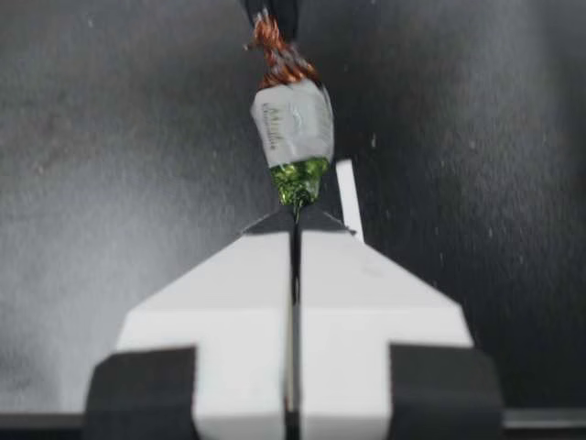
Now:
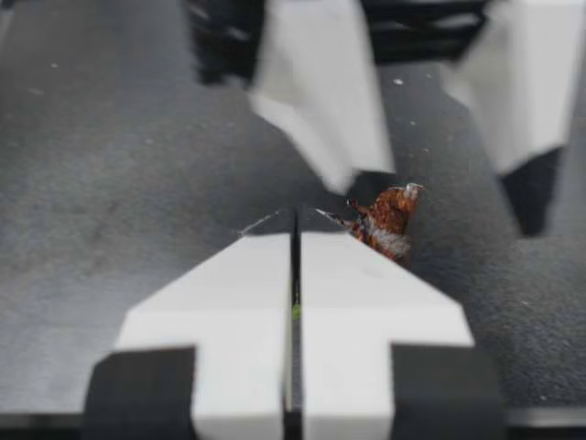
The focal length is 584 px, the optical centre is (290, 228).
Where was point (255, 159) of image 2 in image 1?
[201, 31]
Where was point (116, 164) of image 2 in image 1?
[60, 51]
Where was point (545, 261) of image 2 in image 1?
[497, 104]
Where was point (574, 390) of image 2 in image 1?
[525, 226]
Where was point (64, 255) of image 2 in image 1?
[20, 149]
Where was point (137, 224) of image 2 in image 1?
[89, 110]
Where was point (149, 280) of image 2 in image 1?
[107, 165]
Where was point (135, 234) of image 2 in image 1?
[88, 120]
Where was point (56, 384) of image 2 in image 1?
[30, 273]
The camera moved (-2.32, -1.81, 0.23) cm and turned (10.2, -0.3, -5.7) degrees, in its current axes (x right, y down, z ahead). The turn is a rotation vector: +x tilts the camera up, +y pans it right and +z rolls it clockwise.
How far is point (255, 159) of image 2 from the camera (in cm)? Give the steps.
Match in image 1: (201, 31)
Lens distortion: small
Corrected for the turn = (201, 31) rotated by (-10.2, 0.3, 5.7) degrees = (222, 134)
Disparity in x = 222 - 255 = -33 px
Pixels from centre = 222 - 290 = -68 px
Depth = (focal length * move right - pixels from centre * move ahead) / disparity = (584 * (-2.32) - (-68) * 0.23) / (-33) = (-1354.88 - (-15.64)) / (-33) = -1339.24 / (-33) = 40.6 cm
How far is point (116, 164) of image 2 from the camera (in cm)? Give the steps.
Match in image 1: (60, 51)
Lens distortion: small
Corrected for the turn = (60, 51) rotated by (-10.2, 0.3, 5.7) degrees = (85, 139)
Disparity in x = 85 - 116 = -31 px
Pixels from centre = 85 - 290 = -205 px
Depth = (focal length * move right - pixels from centre * move ahead) / disparity = (584 * (-2.32) - (-205) * 0.23) / (-31) = (-1354.88 - (-47.15)) / (-31) = -1307.73 / (-31) = 42.2 cm
